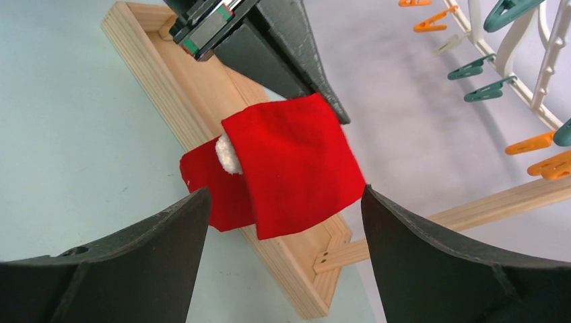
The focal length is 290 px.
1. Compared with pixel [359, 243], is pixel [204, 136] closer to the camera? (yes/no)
yes
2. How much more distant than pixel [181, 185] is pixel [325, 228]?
Close to 254 millimetres.
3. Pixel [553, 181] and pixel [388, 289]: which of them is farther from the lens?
pixel [553, 181]
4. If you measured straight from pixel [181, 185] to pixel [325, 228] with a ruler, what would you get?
Straight line: 371 millimetres.
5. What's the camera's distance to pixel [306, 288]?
Close to 469 millimetres.
